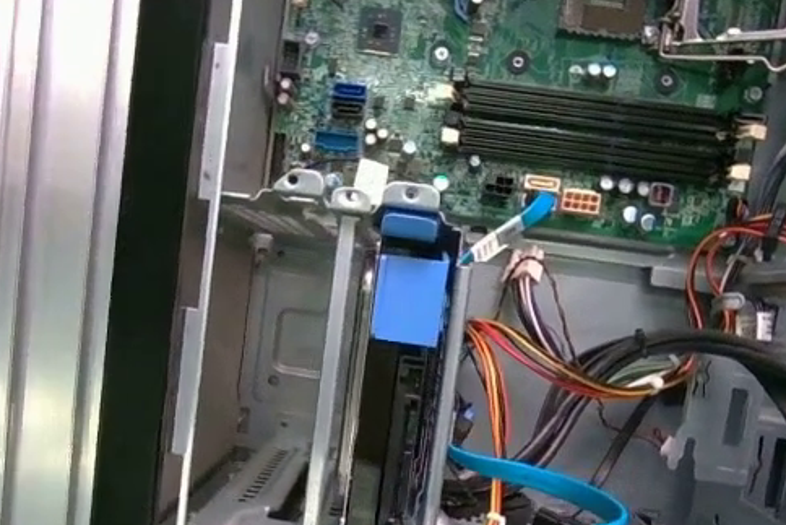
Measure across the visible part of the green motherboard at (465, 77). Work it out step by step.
True size ≈ 24.0 cm
Edge pixels: (284, 58), (760, 110)
Size in pixels = √((760 − 284)² + (110 − 58)²) = 479 px
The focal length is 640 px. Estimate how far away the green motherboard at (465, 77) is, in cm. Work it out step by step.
Distance = focal length × true size ÷ size in pixels = 640 × 24.0 ÷ 479 = 32.1 cm
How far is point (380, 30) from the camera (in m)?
0.32
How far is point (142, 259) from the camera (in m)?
0.18
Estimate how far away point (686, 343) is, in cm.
27.8
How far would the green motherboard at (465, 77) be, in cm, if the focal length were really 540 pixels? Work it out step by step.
Distance = focal length × true size ÷ size in pixels = 540 × 24.0 ÷ 479 = 27.1 cm
